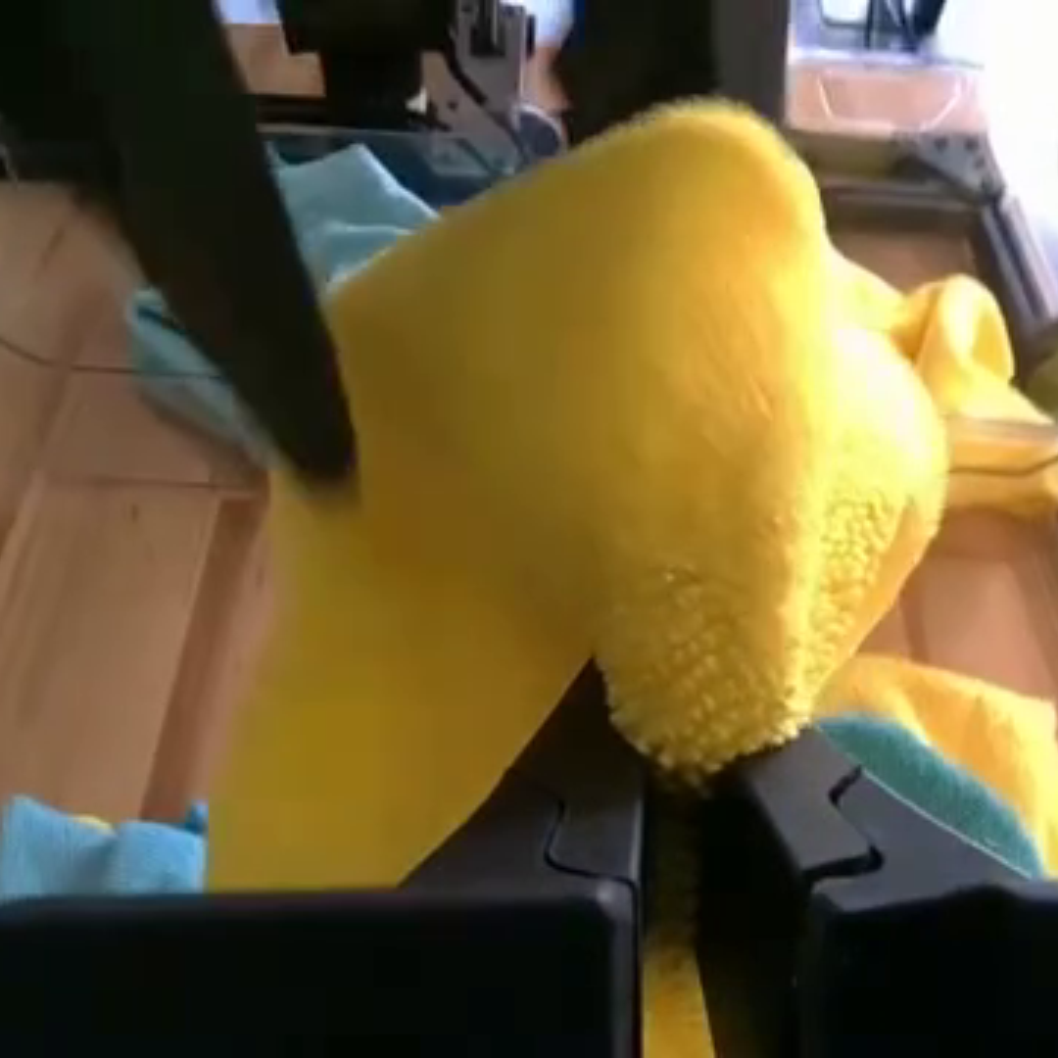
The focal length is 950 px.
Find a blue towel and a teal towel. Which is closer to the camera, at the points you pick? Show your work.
Blue towel: at (357, 210), depth ≈ 45.7 cm
Teal towel: at (909, 765), depth ≈ 28.8 cm
Compare the depths: 28.8 < 45.7
Answer: teal towel
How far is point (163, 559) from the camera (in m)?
0.42
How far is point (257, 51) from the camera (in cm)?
57.5
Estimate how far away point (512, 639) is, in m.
0.11
